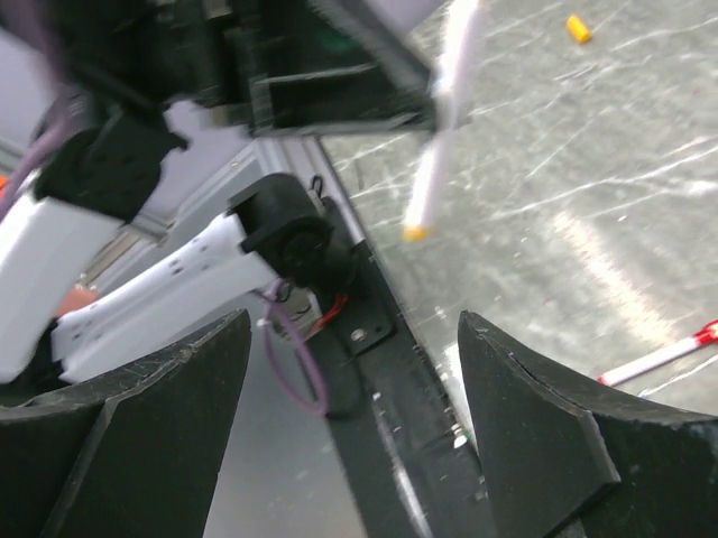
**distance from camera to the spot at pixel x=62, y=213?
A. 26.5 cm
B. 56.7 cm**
A.

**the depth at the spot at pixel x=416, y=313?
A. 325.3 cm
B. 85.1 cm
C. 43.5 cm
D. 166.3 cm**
C.

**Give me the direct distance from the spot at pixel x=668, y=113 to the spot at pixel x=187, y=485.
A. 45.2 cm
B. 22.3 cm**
A.

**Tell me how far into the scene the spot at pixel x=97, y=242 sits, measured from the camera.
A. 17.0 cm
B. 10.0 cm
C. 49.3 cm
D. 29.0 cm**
D.

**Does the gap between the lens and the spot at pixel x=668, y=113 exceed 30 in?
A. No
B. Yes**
A.

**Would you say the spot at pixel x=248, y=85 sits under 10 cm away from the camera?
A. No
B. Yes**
A.

